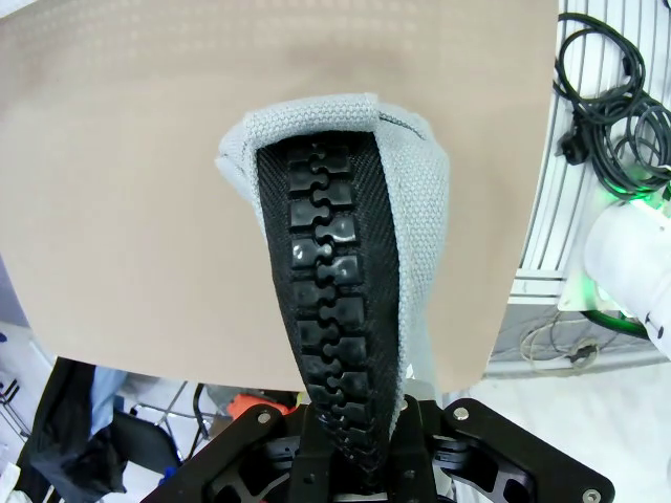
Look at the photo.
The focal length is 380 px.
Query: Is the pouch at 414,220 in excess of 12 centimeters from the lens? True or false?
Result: false
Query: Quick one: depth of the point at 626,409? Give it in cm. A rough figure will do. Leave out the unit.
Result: 133
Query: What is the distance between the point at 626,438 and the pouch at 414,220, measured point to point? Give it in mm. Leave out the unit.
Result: 1884
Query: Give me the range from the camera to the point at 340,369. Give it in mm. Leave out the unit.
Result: 72
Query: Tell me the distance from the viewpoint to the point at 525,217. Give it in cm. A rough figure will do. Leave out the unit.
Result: 30
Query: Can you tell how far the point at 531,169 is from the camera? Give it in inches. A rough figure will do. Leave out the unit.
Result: 11
